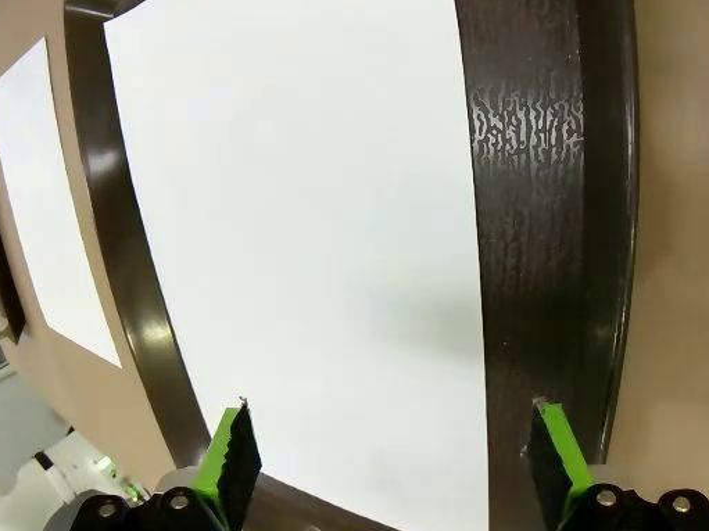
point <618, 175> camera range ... 12.7 cm
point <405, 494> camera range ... 23.5 cm
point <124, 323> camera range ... 30.1 cm
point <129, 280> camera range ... 29.6 cm
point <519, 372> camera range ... 17.2 cm
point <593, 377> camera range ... 15.0 cm
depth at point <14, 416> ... 350.1 cm
